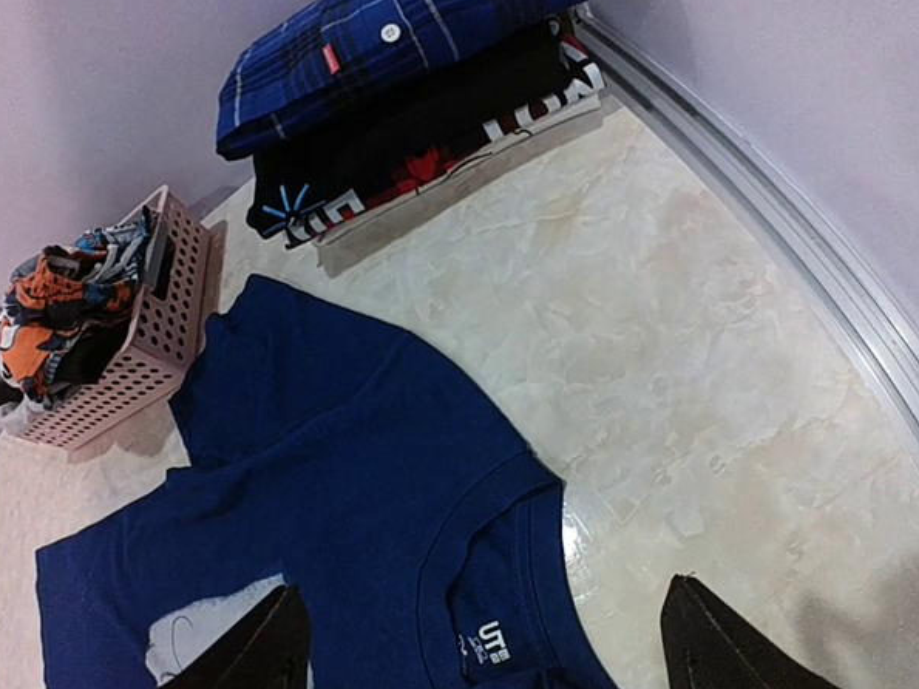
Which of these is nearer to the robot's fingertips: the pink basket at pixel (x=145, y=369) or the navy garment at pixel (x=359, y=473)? It would be the navy garment.
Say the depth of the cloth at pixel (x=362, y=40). About 29.7 cm from the camera.
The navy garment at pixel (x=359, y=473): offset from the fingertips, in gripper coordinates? It's 7.5 cm left, 11.7 cm down and 19.1 cm forward in the gripper's frame.
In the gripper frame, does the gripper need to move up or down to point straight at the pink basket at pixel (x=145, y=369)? In the gripper's own frame, the vertical direction toward the pink basket at pixel (x=145, y=369) is down.
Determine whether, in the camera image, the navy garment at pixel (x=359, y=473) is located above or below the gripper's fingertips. The navy garment at pixel (x=359, y=473) appears above the gripper's fingertips in the camera image.
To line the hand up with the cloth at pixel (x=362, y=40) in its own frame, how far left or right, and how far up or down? To line the gripper up with the cloth at pixel (x=362, y=40) in its own frame, it should move 7.6 cm left and 14.1 cm up.
